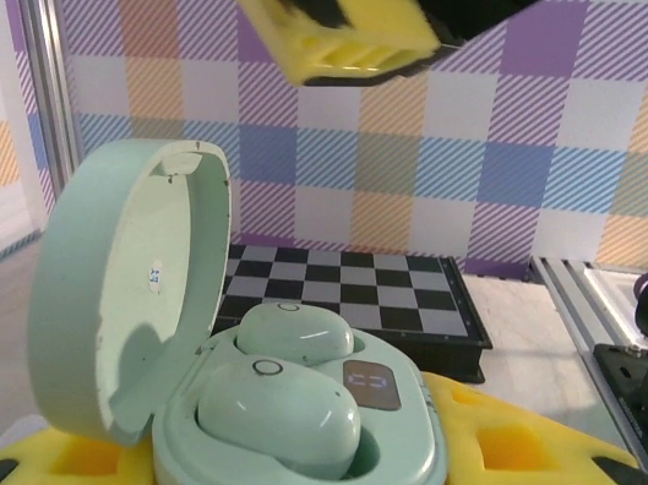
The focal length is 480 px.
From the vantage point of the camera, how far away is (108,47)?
682 millimetres

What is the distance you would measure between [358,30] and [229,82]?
2.066 ft

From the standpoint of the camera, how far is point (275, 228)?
0.76 m

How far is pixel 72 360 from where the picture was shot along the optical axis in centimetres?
6.1

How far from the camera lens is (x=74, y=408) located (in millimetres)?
65

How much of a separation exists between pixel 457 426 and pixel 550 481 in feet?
0.05

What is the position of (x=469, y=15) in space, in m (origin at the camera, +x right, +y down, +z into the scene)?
(0.041, -0.065, 0.137)

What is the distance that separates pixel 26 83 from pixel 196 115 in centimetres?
25.4

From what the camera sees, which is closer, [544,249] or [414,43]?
[414,43]

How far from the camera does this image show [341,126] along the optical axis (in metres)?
0.68

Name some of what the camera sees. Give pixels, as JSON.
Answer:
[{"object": "pale green charging case", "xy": [134, 299]}]

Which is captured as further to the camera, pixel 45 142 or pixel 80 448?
pixel 45 142

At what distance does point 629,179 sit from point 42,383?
745 mm

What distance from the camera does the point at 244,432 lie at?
0.07 meters

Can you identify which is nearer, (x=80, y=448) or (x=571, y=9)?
(x=80, y=448)

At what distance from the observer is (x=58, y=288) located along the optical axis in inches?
2.39

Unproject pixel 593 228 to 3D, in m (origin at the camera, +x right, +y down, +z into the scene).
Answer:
(0.376, -0.020, 0.687)

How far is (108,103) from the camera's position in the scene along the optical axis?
718mm
